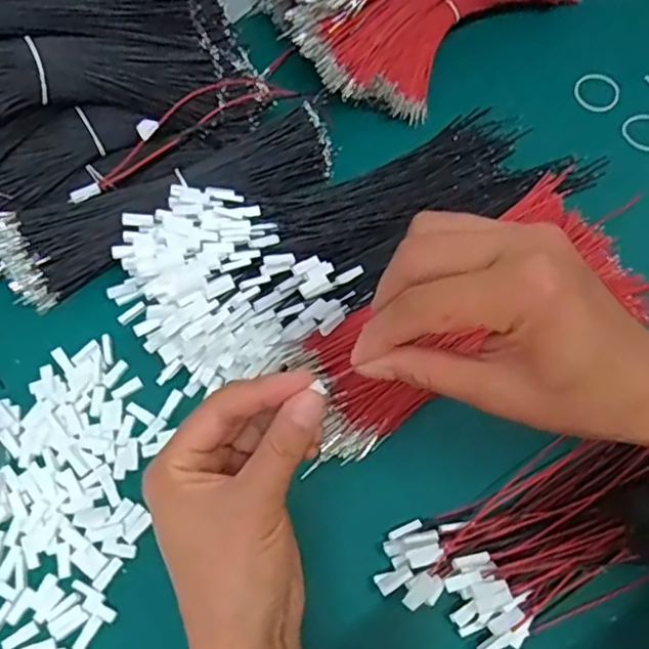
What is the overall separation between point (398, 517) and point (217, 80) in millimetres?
309

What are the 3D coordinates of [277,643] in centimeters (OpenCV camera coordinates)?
(-2.0, 13.5, 27.7)

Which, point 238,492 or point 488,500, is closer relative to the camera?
point 238,492

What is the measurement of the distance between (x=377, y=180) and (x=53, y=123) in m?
0.220

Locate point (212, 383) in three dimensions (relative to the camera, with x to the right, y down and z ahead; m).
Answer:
(-0.070, 0.037, 0.410)

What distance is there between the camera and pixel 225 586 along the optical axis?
26.3cm

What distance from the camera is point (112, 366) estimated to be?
423 mm

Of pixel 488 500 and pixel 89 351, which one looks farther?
pixel 89 351

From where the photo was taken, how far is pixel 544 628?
1.142 feet

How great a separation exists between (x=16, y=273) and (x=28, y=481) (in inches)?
5.18

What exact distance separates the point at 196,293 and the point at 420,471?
17.3 cm

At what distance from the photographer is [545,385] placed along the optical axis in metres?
0.242

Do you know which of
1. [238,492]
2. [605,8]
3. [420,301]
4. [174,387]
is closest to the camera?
[420,301]

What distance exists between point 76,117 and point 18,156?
0.045 meters

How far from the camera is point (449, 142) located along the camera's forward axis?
0.472m

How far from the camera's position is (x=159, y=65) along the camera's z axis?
435 mm

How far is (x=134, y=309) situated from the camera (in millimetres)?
437

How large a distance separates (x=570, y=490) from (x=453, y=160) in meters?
0.238

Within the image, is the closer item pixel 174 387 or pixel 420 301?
pixel 420 301

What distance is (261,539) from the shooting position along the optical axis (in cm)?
26.9

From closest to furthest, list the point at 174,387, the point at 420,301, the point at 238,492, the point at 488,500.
the point at 420,301 < the point at 238,492 < the point at 488,500 < the point at 174,387

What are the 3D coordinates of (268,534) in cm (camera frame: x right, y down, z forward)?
(-2.3, 8.7, 27.1)

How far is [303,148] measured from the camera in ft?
1.503
